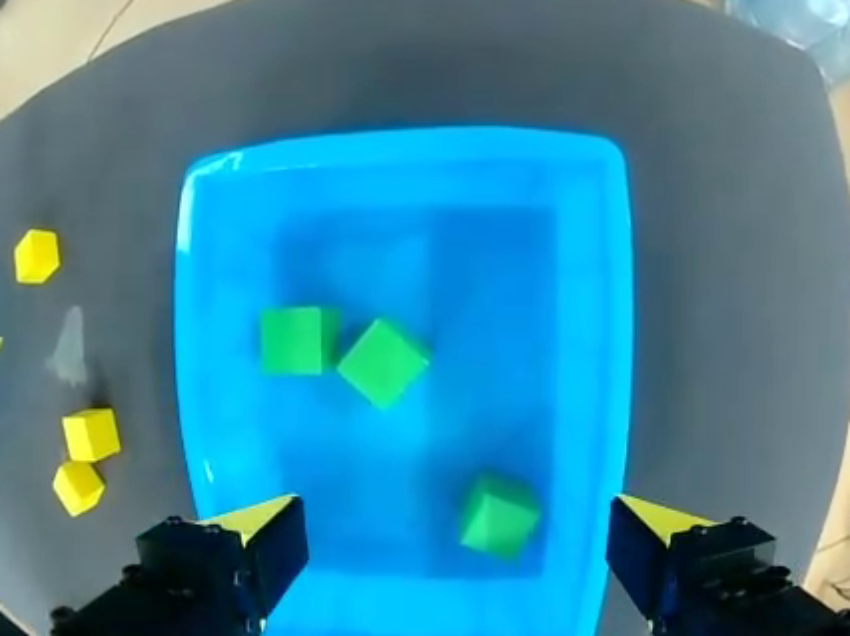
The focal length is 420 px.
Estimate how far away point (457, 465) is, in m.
0.212
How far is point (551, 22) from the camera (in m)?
0.193
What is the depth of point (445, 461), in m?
0.211
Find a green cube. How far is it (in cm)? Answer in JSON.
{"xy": [386, 359], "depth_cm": 17.5}
